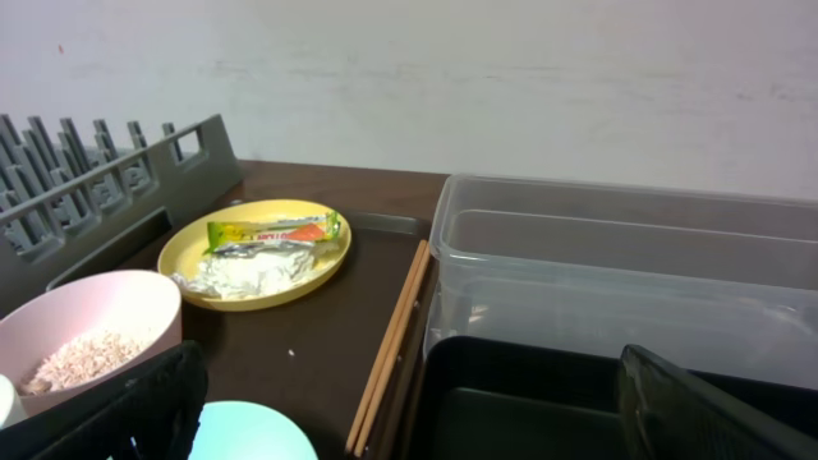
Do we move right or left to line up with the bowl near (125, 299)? Left.
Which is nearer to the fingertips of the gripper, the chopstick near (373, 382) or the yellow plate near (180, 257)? The chopstick.
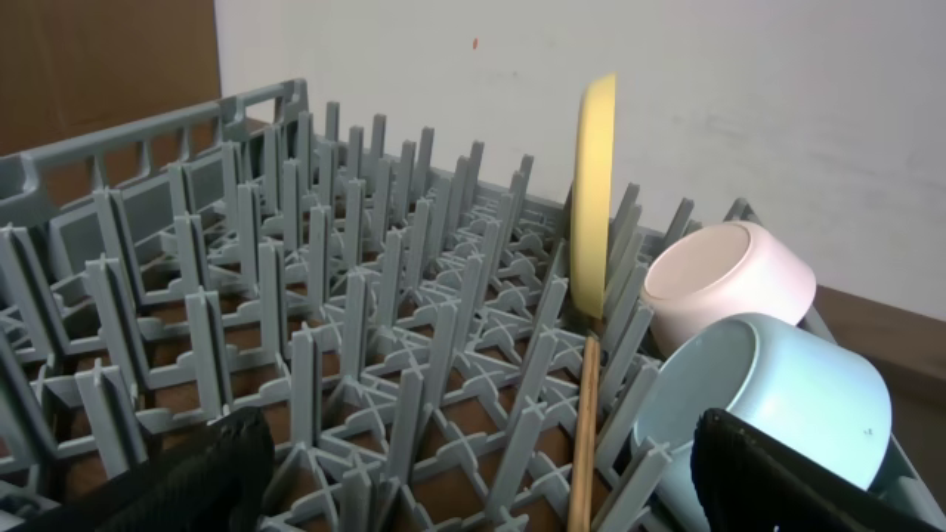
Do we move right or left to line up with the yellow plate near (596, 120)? Right.
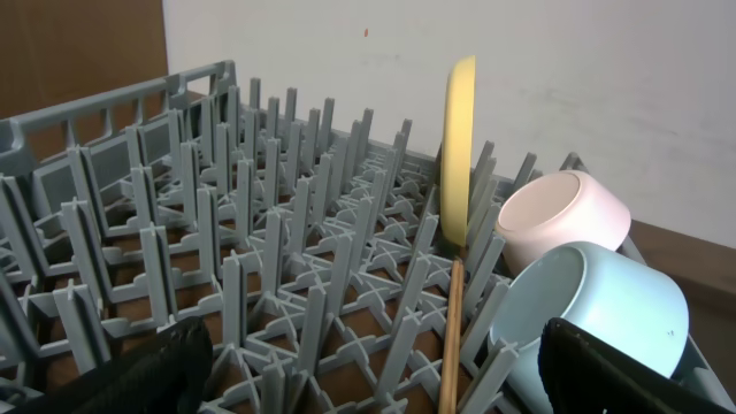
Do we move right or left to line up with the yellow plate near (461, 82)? Right.
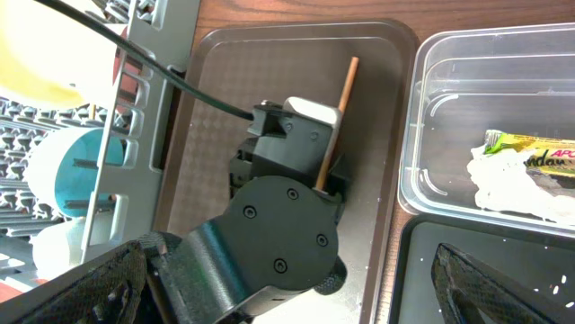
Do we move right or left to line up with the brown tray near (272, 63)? Left.
